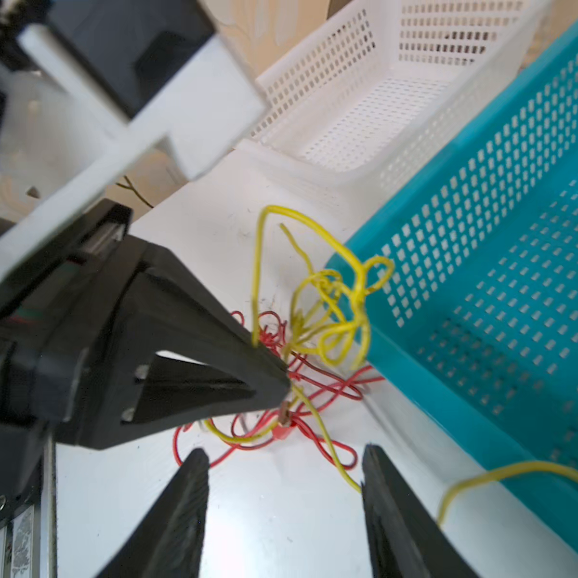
* **fingertip plane to the blue basket at column 554, row 314:** 14.7 centimeters.
* **lateral correction for the blue basket at column 554, row 314:** Right.
